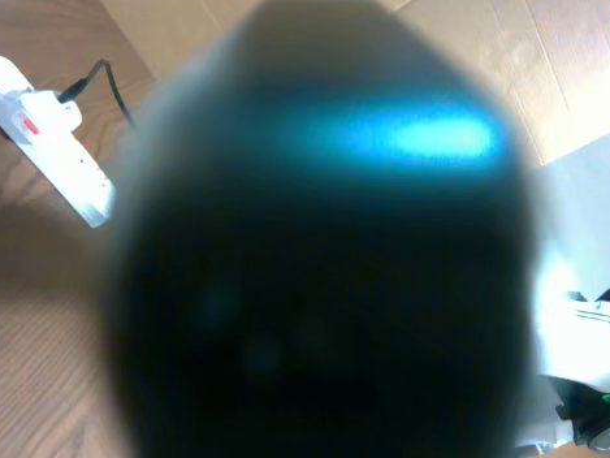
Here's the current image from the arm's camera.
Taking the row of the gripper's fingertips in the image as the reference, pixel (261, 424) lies below it.
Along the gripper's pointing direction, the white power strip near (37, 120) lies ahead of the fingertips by 35.4 cm.
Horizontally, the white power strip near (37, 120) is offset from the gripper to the left.
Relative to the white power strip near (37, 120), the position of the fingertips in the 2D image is lower.
